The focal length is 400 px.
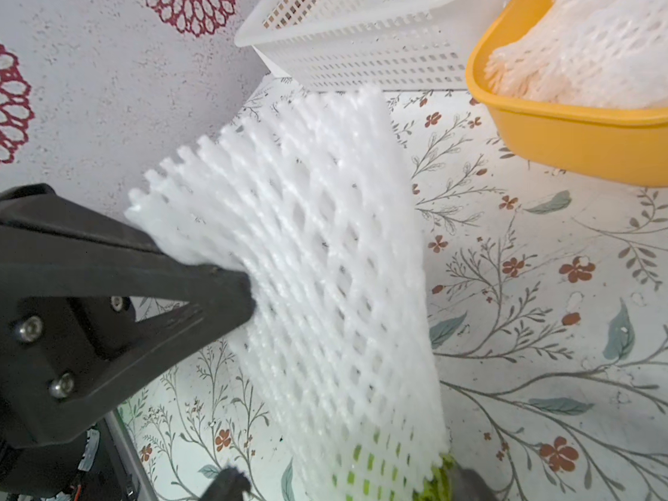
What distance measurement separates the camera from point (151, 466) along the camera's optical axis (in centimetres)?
34.2

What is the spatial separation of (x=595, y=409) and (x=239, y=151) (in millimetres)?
198

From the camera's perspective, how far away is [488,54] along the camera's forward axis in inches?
11.10

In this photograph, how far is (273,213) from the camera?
108 millimetres

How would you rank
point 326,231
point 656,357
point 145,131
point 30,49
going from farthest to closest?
point 145,131 > point 30,49 > point 656,357 > point 326,231

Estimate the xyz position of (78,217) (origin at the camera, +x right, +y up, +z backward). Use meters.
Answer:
(-0.074, 0.009, -0.120)

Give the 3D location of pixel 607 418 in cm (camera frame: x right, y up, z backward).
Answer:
(13.0, -7.5, -18.4)

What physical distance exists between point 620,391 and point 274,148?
0.639ft

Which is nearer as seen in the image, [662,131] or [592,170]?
[662,131]

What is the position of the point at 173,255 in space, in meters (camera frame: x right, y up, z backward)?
(-0.046, -0.001, -0.116)

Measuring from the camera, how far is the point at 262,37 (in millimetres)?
439

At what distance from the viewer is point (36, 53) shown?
1.826ft

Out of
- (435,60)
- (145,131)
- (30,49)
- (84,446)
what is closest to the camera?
(435,60)

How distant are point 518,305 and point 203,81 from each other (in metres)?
0.640

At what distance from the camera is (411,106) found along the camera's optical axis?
1.339 feet

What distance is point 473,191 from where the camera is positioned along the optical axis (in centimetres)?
30.4

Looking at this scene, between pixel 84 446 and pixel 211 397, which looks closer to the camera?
pixel 211 397

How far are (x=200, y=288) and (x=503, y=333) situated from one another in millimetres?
187

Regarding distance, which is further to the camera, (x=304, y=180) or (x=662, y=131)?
(x=662, y=131)

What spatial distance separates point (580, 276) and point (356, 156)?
18.8cm

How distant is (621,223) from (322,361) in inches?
8.31

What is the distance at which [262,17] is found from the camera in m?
0.514

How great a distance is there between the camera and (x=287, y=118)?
10.5cm
